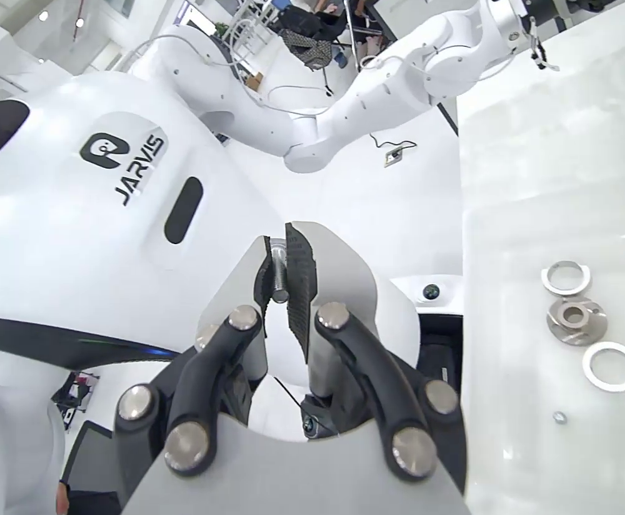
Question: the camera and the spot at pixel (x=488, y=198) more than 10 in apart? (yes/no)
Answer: Yes.

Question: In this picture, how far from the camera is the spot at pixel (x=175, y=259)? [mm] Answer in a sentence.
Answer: The spot at pixel (x=175, y=259) sits 265 mm from the camera.

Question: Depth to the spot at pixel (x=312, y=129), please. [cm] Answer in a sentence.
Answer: In this image, the depth of the spot at pixel (x=312, y=129) is roughly 56.3 cm.

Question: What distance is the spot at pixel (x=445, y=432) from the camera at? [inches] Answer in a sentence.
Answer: The spot at pixel (x=445, y=432) lies at roughly 2.6 in from the camera.

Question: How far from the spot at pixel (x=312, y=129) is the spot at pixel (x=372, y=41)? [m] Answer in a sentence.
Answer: Between the spot at pixel (x=372, y=41) and the spot at pixel (x=312, y=129), the distance is 2.124 m.

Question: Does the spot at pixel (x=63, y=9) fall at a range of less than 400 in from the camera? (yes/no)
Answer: Yes.

